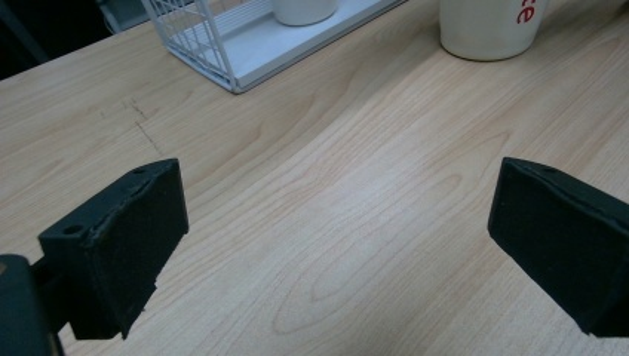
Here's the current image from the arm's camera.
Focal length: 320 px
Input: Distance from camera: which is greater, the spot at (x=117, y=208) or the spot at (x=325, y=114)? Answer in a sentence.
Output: The spot at (x=325, y=114) is more distant.
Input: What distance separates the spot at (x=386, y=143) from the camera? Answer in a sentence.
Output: The depth is 0.207 metres.
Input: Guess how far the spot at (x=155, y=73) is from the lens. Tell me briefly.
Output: Somewhere near 0.330 metres.
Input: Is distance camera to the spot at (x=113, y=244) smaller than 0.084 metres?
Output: yes
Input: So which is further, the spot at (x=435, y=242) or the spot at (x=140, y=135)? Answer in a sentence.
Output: The spot at (x=140, y=135) is more distant.
